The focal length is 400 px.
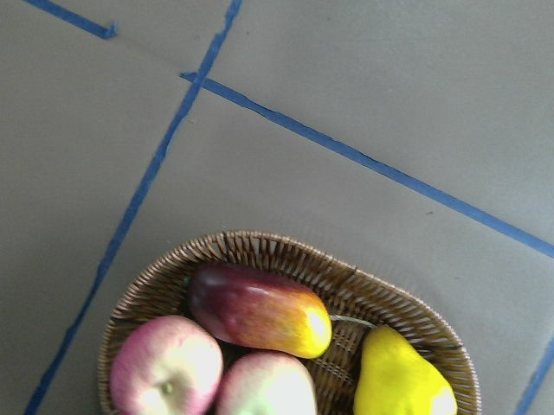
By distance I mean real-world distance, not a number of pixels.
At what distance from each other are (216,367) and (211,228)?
12.4 cm

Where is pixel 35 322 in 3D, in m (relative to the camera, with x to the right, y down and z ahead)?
(-0.221, 0.106, 0.363)

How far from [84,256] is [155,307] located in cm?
8.6

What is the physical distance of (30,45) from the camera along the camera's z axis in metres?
0.36

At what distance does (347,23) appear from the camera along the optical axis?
0.36m

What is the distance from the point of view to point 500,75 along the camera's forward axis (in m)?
0.36

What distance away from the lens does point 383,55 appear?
364mm

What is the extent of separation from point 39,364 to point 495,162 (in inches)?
17.86

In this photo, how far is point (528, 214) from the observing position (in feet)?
1.19

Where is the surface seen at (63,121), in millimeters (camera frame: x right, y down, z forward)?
(-195, -77, 363)

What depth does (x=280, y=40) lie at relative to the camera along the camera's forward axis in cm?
36.4

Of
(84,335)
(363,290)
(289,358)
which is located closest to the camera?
(289,358)

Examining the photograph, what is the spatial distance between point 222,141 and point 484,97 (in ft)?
0.79

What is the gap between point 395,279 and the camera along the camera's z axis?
36.3 cm

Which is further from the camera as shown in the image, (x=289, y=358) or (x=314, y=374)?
(x=314, y=374)

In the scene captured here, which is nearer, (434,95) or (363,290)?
(363,290)

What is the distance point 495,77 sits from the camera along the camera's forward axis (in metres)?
0.36

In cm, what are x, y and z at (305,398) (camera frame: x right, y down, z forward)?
(2.1, 14.3, 29.8)

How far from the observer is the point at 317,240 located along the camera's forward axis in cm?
36.3

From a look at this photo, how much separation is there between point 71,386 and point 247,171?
9.93 inches

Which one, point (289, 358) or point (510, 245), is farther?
point (510, 245)

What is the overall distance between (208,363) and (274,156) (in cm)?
18.3

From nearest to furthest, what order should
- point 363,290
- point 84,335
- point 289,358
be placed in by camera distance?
point 289,358
point 363,290
point 84,335
